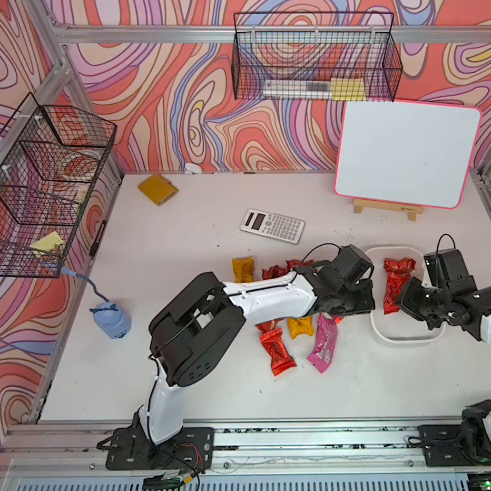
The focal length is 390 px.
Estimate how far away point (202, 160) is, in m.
1.231
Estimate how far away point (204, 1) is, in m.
0.880
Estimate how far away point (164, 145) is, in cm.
118.6
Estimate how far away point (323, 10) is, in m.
0.901
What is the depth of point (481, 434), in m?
0.646
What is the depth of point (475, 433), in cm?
65.9
